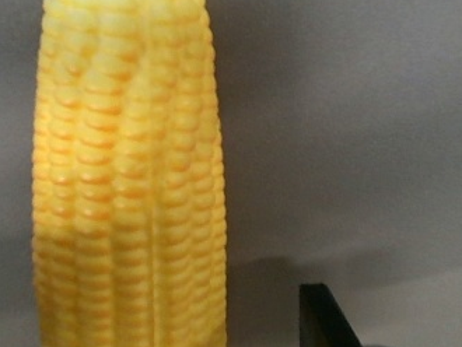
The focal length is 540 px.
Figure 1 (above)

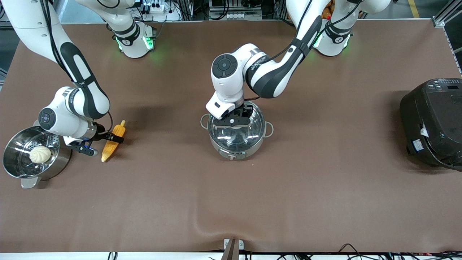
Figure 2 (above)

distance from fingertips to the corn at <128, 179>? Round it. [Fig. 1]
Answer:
2 inches
